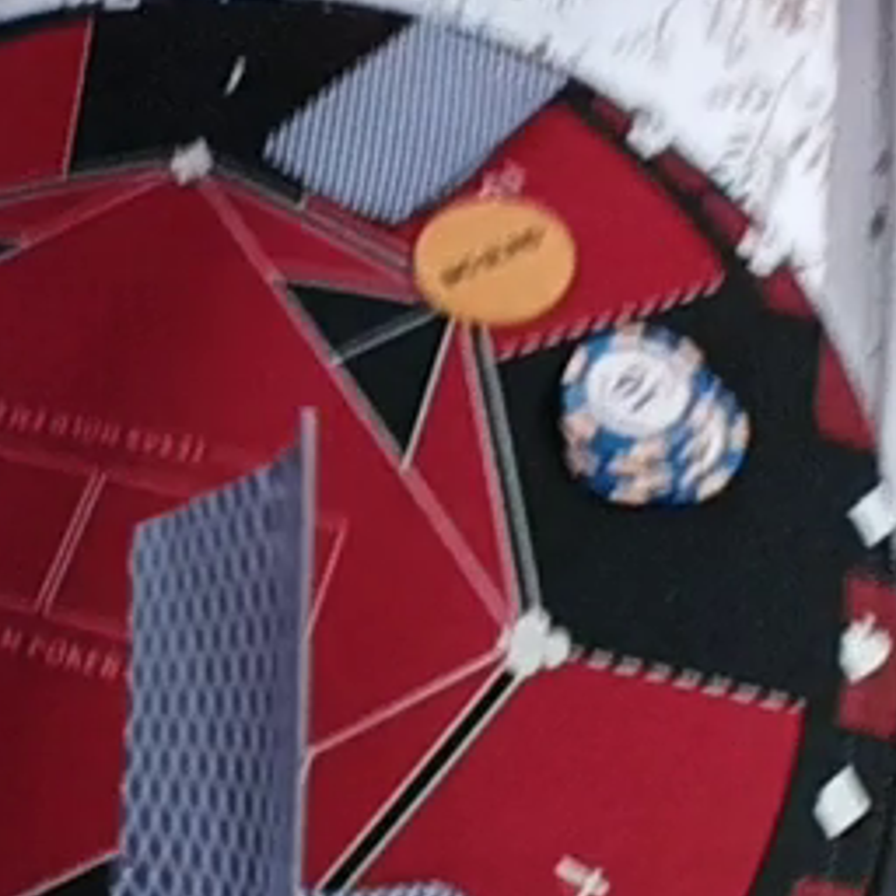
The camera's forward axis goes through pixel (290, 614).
[request] x, y, z in centimeters of the orange disc relative to the camera (x forward, y left, z up)?
[reply] [34.5, -6.2, 10.7]
